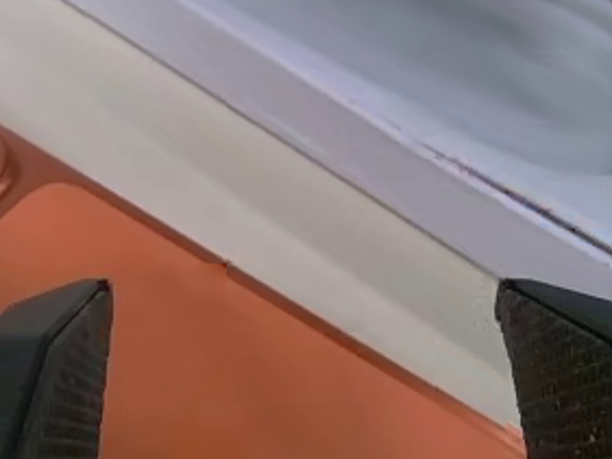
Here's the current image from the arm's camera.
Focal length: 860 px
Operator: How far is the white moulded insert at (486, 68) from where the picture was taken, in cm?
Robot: Approx. 22.2 cm
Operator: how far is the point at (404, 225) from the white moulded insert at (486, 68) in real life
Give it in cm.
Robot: Approx. 5.6 cm
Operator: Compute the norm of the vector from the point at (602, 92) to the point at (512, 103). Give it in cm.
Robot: Approx. 2.9 cm
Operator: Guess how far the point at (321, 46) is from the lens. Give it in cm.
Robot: Approx. 21.2 cm
